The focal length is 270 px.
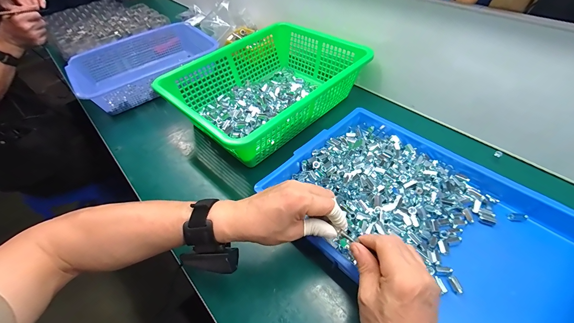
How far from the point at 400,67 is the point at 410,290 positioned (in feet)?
1.635

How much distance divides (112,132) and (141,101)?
0.355 ft

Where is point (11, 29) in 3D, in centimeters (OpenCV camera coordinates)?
(-65.8, -31.5, 63.5)

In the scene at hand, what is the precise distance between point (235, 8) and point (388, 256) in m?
0.875

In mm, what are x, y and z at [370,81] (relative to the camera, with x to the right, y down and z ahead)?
(206, -195, 653)

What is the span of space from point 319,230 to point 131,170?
1.339ft

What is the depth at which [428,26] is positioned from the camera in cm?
52.2

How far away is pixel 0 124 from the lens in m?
0.696

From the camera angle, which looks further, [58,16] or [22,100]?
[58,16]

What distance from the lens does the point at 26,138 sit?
2.507 ft

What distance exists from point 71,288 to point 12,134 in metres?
0.623

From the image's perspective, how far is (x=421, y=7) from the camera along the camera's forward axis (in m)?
0.507

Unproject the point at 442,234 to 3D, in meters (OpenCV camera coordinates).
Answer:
(0.230, 0.108, 0.393)

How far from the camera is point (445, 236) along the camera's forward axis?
39.2 centimetres

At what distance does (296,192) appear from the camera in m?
0.310

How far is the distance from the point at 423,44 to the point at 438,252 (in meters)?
0.408

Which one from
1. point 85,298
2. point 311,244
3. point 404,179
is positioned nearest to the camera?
point 311,244

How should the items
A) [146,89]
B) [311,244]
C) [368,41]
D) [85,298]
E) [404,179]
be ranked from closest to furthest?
[311,244] < [404,179] < [368,41] < [146,89] < [85,298]

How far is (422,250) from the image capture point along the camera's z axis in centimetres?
38.1

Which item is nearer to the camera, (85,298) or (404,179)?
(404,179)

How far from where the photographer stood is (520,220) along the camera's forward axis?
1.328 ft

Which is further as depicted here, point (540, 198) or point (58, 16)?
point (58, 16)

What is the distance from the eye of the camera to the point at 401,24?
553 millimetres
